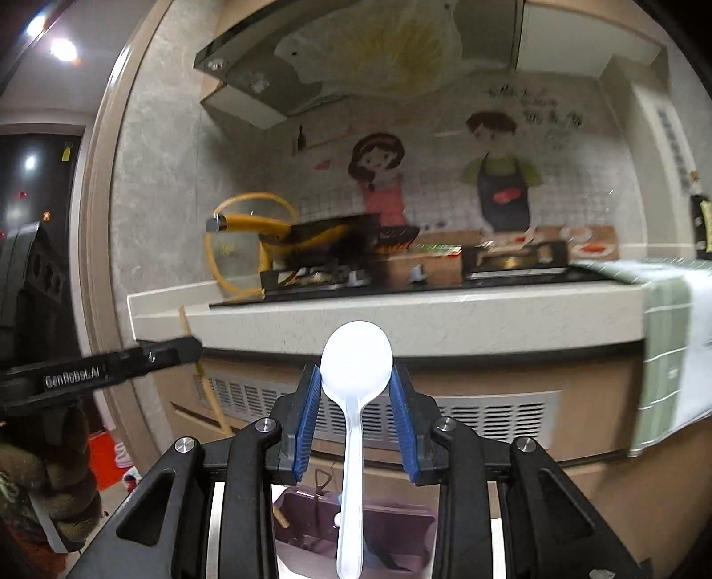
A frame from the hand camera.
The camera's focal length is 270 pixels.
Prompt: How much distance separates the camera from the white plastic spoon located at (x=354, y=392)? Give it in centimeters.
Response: about 11.9 centimeters

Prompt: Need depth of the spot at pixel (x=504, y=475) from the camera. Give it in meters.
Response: about 0.063 meters

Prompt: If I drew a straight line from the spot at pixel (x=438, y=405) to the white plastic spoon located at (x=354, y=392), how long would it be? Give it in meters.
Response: about 0.194 meters

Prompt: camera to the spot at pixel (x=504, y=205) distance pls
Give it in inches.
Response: about 27.2 inches

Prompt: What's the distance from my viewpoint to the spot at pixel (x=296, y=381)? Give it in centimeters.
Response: about 34.4 centimeters

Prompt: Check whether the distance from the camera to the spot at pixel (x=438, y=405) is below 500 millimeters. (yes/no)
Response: yes

